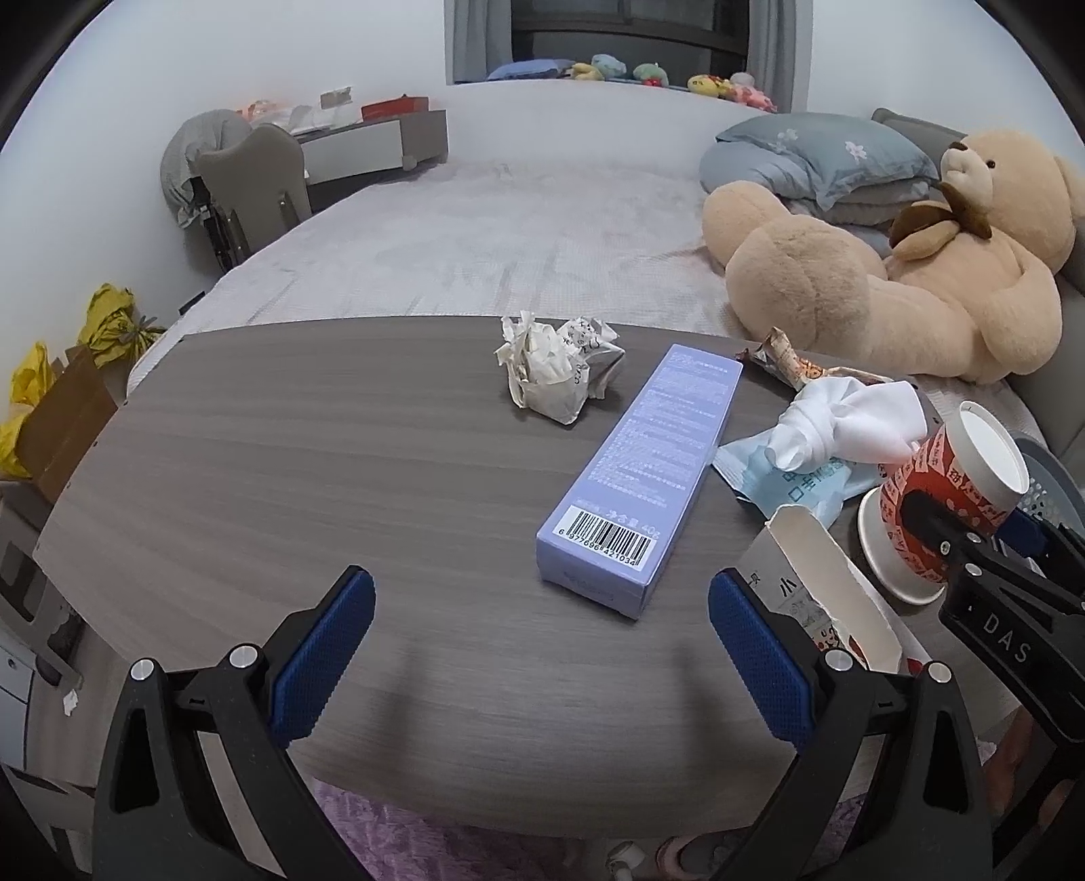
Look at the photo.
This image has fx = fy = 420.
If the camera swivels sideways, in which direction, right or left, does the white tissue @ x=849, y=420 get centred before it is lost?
Right.
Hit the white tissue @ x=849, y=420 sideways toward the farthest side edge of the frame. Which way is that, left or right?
Left.
